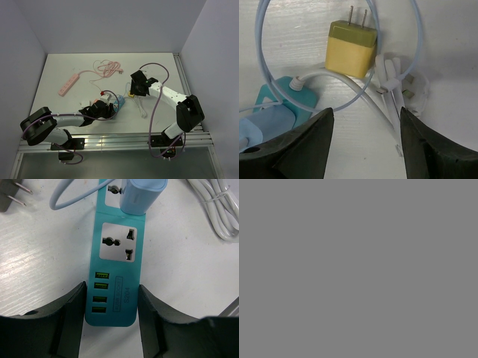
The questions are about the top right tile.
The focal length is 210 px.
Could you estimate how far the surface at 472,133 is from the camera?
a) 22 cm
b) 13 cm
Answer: a) 22 cm
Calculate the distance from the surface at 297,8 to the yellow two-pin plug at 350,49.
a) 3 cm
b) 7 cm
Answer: b) 7 cm
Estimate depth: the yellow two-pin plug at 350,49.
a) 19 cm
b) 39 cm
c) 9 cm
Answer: a) 19 cm
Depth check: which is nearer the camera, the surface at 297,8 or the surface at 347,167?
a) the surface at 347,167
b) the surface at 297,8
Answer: b) the surface at 297,8
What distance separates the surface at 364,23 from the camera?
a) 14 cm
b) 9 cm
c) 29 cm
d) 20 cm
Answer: d) 20 cm
